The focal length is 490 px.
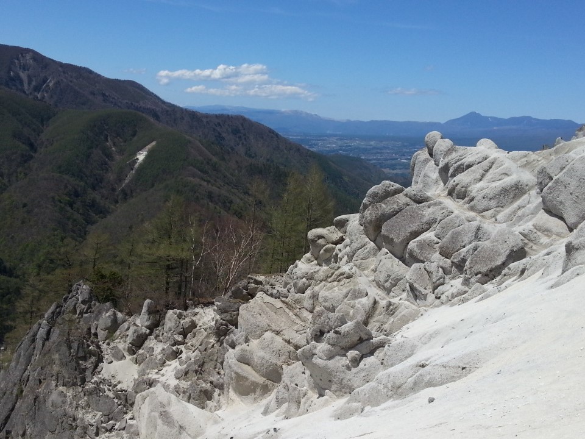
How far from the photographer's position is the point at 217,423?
571 inches

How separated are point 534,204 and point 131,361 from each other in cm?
1615

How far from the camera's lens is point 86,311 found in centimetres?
2308

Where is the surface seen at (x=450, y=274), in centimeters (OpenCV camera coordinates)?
(489, 171, 1501)

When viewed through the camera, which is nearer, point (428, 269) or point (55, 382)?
point (428, 269)

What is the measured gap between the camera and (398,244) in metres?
17.2

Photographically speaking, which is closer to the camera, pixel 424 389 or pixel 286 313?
pixel 424 389

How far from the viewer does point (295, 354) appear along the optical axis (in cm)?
1552

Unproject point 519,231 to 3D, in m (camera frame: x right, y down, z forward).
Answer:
(6.70, 0.35, 14.32)

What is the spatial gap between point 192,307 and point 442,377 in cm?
1461

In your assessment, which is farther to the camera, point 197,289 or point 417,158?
point 197,289

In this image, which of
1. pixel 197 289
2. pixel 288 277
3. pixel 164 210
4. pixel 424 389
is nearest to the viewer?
pixel 424 389

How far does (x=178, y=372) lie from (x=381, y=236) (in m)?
9.01

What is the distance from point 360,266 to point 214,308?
6.78 m

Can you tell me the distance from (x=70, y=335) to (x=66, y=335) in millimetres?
180

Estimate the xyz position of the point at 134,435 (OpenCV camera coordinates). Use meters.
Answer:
(-5.05, 6.93, 15.57)

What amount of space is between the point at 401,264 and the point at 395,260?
0.31m

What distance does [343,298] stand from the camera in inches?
637

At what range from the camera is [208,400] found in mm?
16188

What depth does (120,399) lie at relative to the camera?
1781cm

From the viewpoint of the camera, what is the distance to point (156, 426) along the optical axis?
1462 centimetres

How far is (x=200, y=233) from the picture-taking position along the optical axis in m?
33.6

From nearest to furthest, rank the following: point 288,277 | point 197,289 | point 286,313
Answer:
point 286,313 → point 288,277 → point 197,289
